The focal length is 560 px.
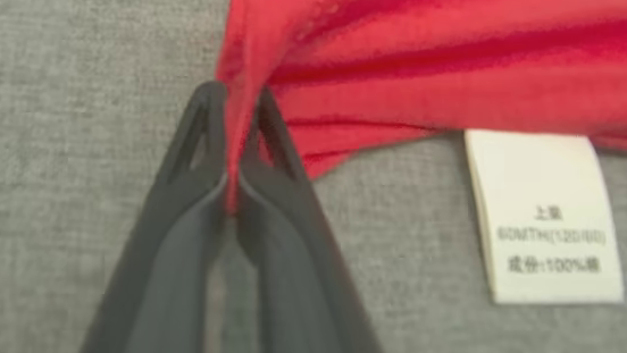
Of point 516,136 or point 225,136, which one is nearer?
point 225,136

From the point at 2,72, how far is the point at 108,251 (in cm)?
4.1

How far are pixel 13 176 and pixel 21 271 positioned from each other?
0.65 inches

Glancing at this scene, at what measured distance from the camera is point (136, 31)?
109 mm

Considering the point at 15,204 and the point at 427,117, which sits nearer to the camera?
the point at 15,204

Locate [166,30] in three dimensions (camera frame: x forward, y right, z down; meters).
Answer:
(0.111, -0.030, -0.030)

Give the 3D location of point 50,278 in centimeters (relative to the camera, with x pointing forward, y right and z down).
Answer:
(8.6, -4.1, 1.6)

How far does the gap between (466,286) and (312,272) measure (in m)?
0.04

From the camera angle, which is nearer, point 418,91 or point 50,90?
point 50,90

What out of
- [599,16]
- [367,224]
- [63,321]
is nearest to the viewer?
[63,321]

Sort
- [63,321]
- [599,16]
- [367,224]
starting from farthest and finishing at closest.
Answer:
[599,16]
[367,224]
[63,321]

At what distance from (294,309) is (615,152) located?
0.10 meters

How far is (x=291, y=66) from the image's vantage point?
0.362 feet

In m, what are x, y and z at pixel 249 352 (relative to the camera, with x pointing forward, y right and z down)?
(0.091, -0.010, 0.027)

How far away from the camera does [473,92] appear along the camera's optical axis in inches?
4.80

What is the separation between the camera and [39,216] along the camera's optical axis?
8.9 cm

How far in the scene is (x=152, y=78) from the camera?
10.5 centimetres

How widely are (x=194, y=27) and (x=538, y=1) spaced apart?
8.0 centimetres

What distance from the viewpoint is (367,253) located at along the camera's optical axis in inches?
4.09

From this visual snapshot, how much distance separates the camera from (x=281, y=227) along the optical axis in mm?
77

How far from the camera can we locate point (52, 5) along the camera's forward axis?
0.11 metres

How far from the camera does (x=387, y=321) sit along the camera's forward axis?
3.94 inches
